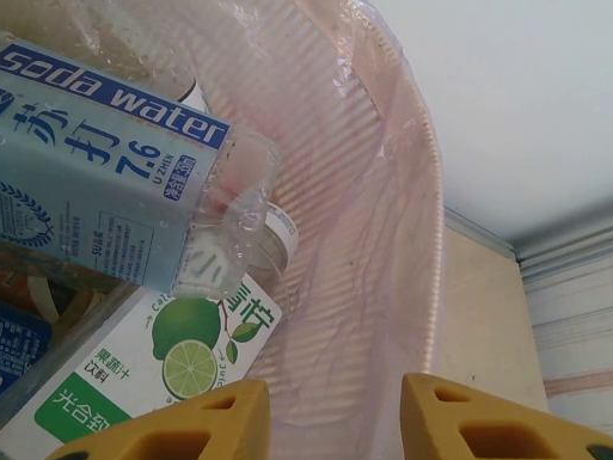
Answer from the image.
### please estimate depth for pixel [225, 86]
Roughly 0.247 m.

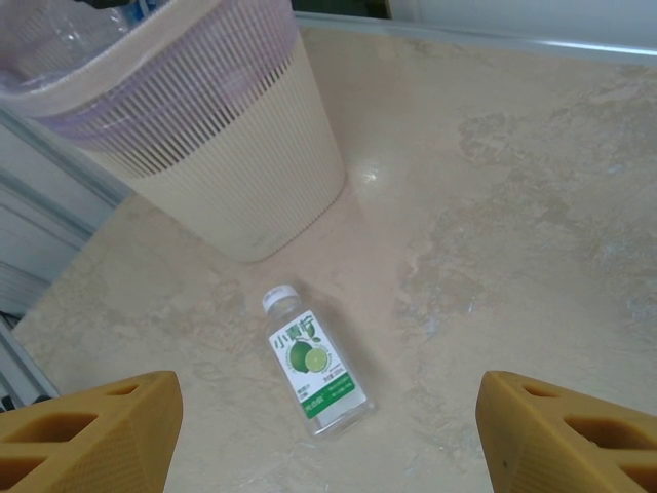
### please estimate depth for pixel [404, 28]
Roughly 0.651 m.

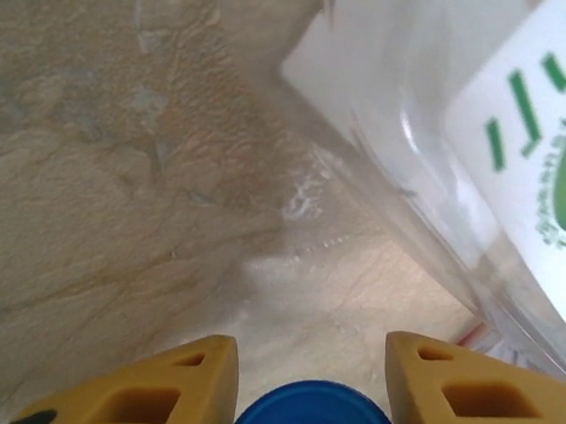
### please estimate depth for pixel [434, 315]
Roughly 0.143 m.

